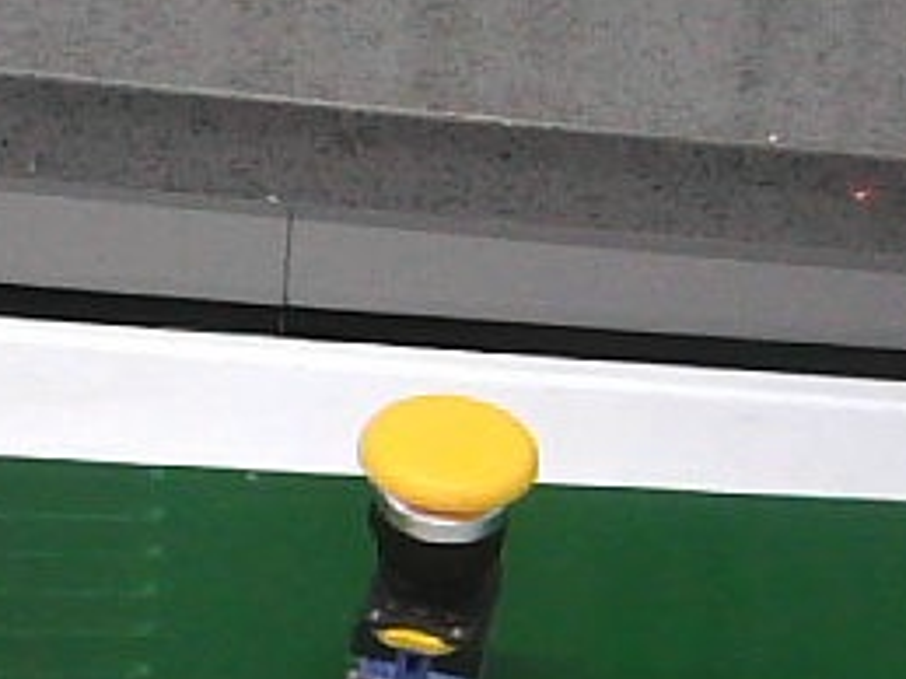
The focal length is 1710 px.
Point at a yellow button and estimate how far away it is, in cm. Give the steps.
Location: (449, 453)
Endpoints: (362, 456), (536, 456)
Apparent size = 536 - 362 = 174 px
Actual size: about 3.6 cm
Depth = focal length * actual size / apparent size = 1710 * 3.6 / 174 = 35.4 cm
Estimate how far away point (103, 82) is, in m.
0.581
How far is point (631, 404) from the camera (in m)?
0.641
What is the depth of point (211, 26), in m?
0.626
